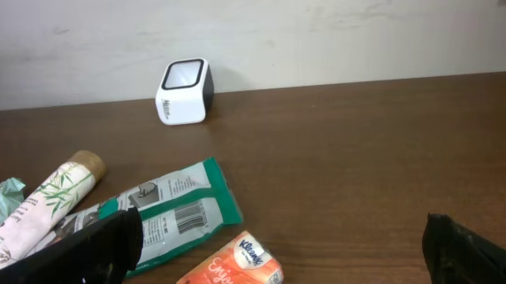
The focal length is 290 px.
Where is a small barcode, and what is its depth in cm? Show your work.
Pixel: (190, 212)
Edges: (176, 221), (203, 213)
Size in the image = √((203 − 176)² + (221 − 213)²) = 28 px
Physical size ≈ 3.0 cm
Distance from the camera = focal length × physical size / size in the image = 290 × 3.0 / 28 = 31.1 cm
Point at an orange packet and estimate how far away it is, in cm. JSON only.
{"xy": [243, 264], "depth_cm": 23.3}
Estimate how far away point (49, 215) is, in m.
0.332
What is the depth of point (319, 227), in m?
0.297
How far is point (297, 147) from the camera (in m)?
0.429
